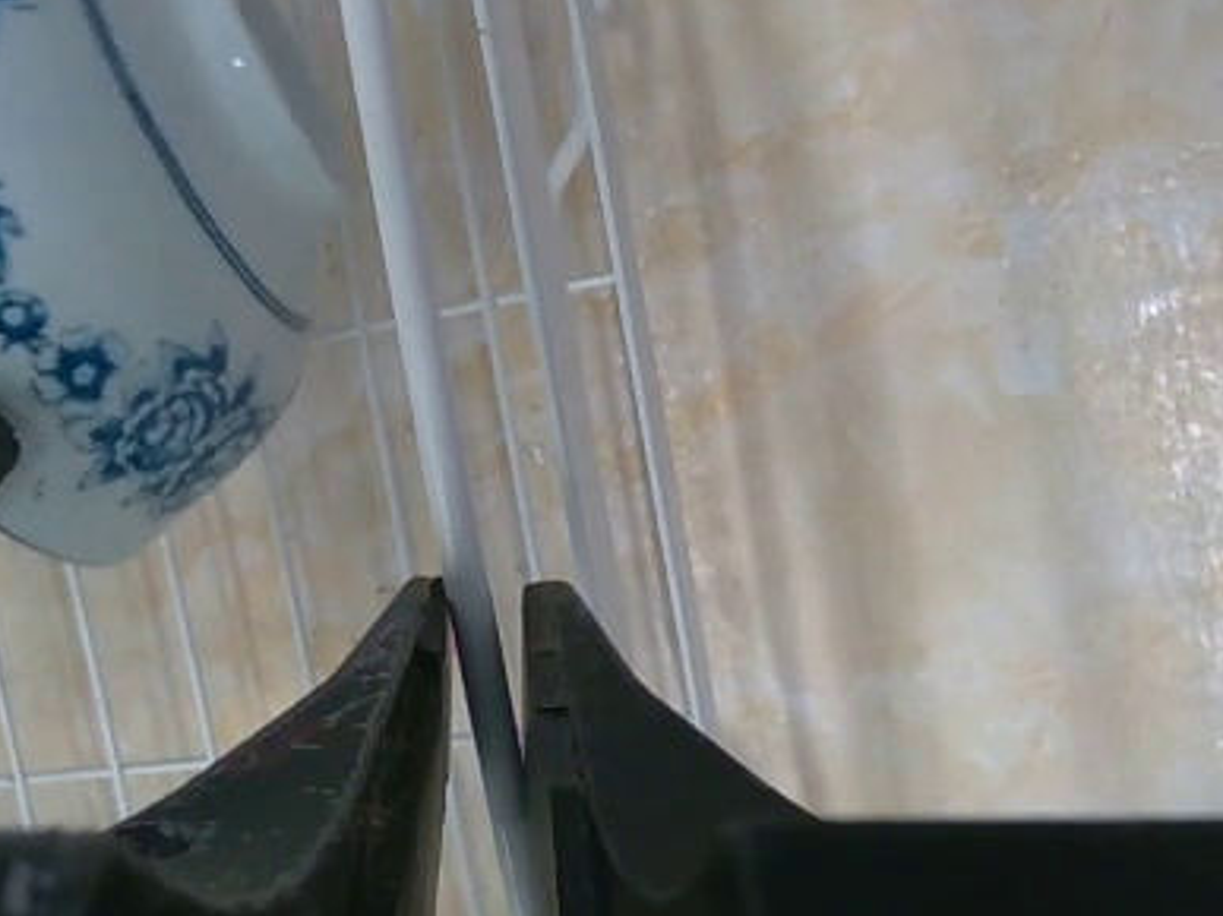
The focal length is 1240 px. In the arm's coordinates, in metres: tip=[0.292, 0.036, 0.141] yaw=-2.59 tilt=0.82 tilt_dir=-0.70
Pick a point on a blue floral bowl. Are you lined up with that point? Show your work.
Blue floral bowl: pixel (7, 121)
Going straight down, the gripper lands at: (487, 598)
Offset right in the image ≈ -0.053 m
Offset up in the image ≈ 0.056 m
Image right, in the arm's axes = (cos(yaw), sin(yaw)) = (cos(-2.59), sin(-2.59)) = (-0.852, -0.524)
Image up, in the arm's axes = (-sin(yaw), cos(yaw)) = (0.524, -0.852)
Move = offset right × image right + offset up × image up = -0.053 × (-0.852, -0.524) + 0.056 × (0.524, -0.852) = (0.074, -0.020) m
Goal = tip + move = (0.292, 0.036) + (0.074, -0.020) = (0.366, 0.016) m
Distance to move = √(0.074² + (-0.020)²) = 0.077 m
Lined up (within 0.02 m)? 0.077 ≥ 0.02, so no
